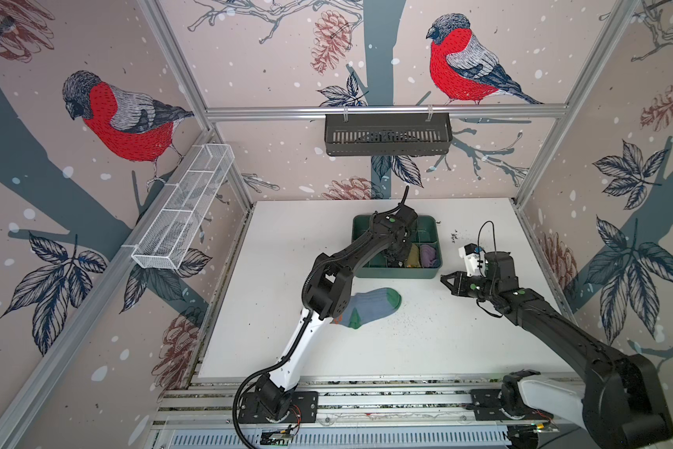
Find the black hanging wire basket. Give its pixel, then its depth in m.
(357, 137), 1.073 m
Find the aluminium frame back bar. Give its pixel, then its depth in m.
(558, 113), 0.919 m
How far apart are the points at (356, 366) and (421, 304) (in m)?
0.279
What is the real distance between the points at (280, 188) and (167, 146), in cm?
45.9
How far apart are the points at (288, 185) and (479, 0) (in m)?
1.285
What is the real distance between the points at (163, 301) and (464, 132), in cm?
108.8
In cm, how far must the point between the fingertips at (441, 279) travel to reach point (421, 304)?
13.1
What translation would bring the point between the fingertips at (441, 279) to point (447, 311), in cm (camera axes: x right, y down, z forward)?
3.4, 11.5, 6.0
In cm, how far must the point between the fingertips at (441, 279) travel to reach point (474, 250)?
13.8
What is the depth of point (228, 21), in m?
0.772
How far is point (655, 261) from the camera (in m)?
0.657
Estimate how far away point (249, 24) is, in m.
0.778
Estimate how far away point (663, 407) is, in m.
0.413
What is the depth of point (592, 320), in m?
0.858
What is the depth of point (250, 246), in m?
1.093
